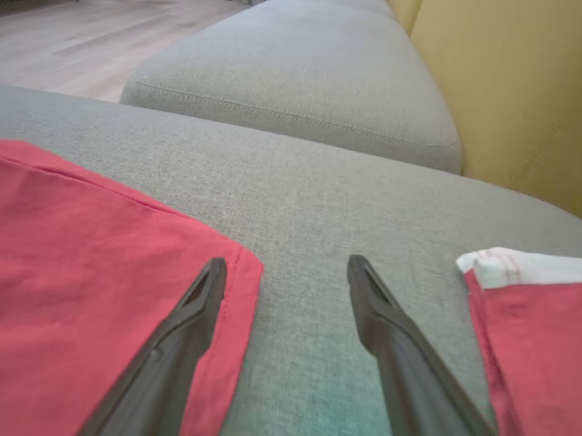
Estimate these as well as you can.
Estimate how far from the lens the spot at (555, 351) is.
Roughly 12.5cm
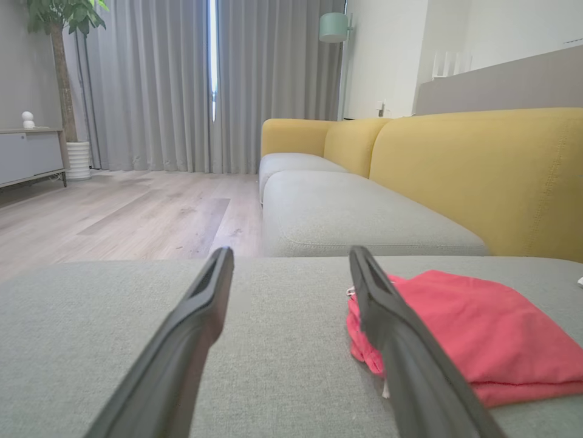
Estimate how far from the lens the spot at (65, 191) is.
Roughly 240.0cm
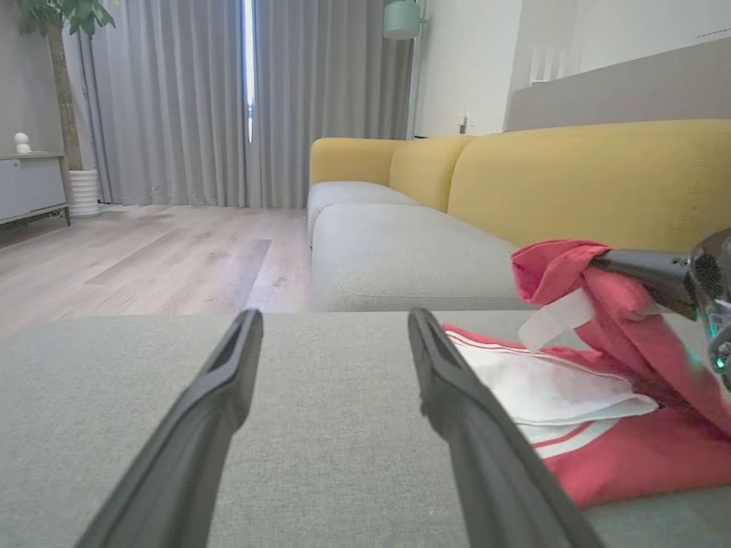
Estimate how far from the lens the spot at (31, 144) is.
Roughly 242.6cm
